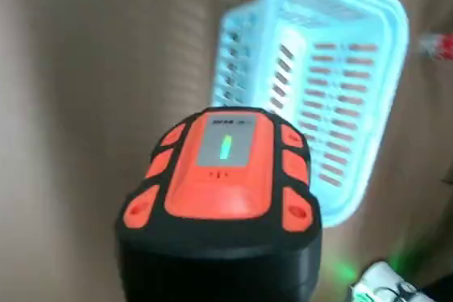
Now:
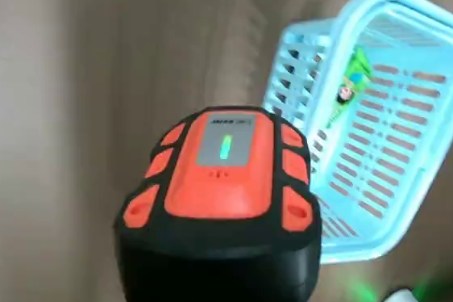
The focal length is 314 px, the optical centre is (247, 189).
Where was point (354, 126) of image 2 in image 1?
[304, 103]
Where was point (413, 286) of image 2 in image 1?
[388, 257]
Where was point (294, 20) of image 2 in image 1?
[229, 7]
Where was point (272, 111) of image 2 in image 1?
[222, 96]
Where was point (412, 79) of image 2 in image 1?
[348, 52]
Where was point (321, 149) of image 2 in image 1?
hidden
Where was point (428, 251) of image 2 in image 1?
[396, 221]
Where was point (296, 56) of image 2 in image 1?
[236, 39]
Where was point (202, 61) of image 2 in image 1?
[147, 54]
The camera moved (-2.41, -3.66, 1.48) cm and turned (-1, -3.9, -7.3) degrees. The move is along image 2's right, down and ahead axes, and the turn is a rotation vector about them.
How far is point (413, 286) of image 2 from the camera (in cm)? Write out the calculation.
In image 1: (388, 257)
Lens distortion: small
Without the rotation = (388, 257) rotated by (1, 3.9, 7.3) degrees = (404, 273)
Parallax in y = 273 − 286 = -13 px
Pixels from centre = 273 − 189 = 84 px
Depth = (focal length × move down − pixels from centre × move ahead) / parallax = (314 × (-3.66) − 84 × 1.48) / (-13) = (-1149.24 − 124.32) / (-13) = -1273.56 / (-13) = 98.0 cm
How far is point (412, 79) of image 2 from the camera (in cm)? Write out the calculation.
In image 1: (348, 52)
Lens distortion: small
Without the rotation = (348, 52) rotated by (1, 3.9, 7.3) degrees = (391, 58)
Parallax in x = 391 − 412 = -21 px
Pixels from centre = 391 − 247 = 144 px
Depth = (focal length × move right − pixels from centre × move ahead) / parallax = (314 × (-2.41) − 144 × 1.48) / (-21) = (-756.74 − 213.12) / (-21) = -969.86 / (-21) = 46.2 cm
